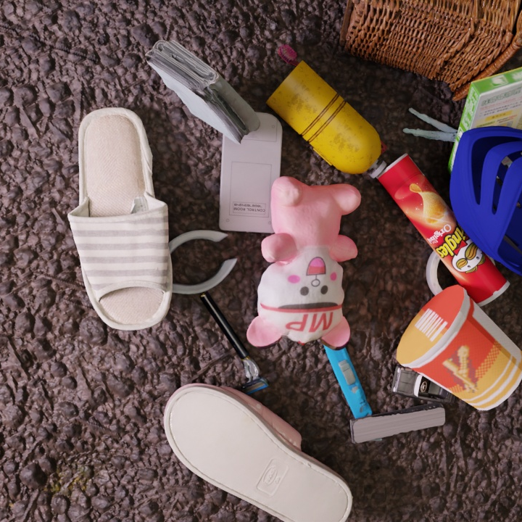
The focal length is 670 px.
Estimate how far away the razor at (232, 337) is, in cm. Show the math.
Opposite edges: (199, 294), (259, 390)
Actual span across the view ≈ 14.5 cm
Span in the image = √((259 − 199)² + (390 − 294)²) = 113 px
Depth = focal length × actual span / span in the image = 670 × 14.5 / 113 = 86.0 cm
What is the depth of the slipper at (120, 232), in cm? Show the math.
Opposite edges: (94, 111), (144, 328)
Actual span across the view ≈ 26.3 cm
Span in the image = √((144 − 94)² + (328 − 111)²) = 223 px
Depth = focal length × actual span / span in the image = 670 × 26.3 / 223 = 79.0 cm
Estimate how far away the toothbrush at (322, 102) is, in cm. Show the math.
Opposite edges: (277, 50), (384, 152)
Actual span across the view ≈ 19.0 cm
Span in the image = √((384 − 277)² + (152 − 50)²) = 148 px
Depth = focal length × actual span / span in the image = 670 × 19.0 / 148 = 86.0 cm
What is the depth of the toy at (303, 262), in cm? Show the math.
Opposite edges: (291, 177), (269, 345)
Actual span across the view ≈ 21.1 cm
Span in the image = √((291 − 269)² + (345 − 177)²) = 169 px
Depth = focal length × actual span / span in the image = 670 × 21.1 / 169 = 83.7 cm
